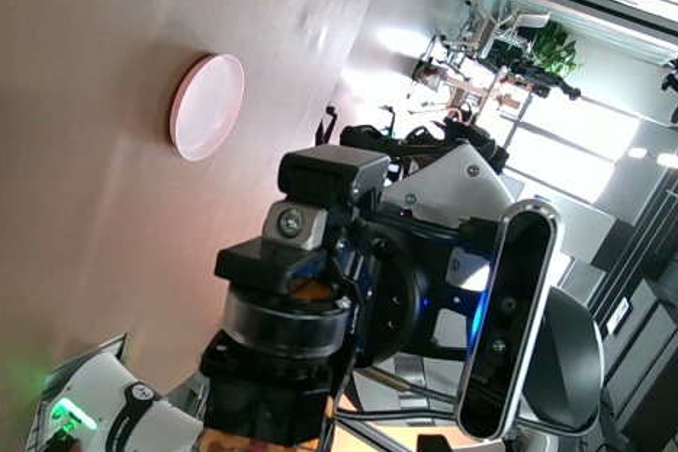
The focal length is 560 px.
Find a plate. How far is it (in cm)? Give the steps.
Position in the image: (208, 99)
Edge pixels: (188, 159), (223, 55)
Apparent size = sqrt((223 - 188)^2 + (159 - 55)^2) = 110 px
Physical size ≈ 18.3 cm
Distance from the camera = focal length * physical size / apparent size = 560 * 18.3 / 110 = 93.2 cm
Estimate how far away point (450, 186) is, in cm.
36.0
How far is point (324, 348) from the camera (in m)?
0.274
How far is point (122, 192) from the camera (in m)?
0.858
